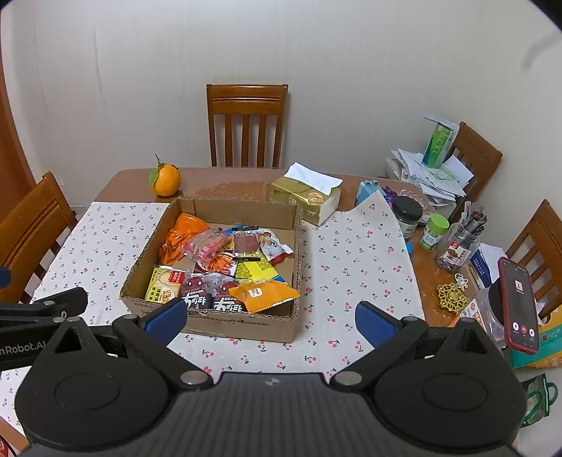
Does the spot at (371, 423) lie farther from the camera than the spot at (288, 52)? No.
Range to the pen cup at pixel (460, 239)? 42.6 cm.
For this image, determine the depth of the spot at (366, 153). 132.0 cm.
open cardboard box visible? Yes.
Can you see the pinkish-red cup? No.
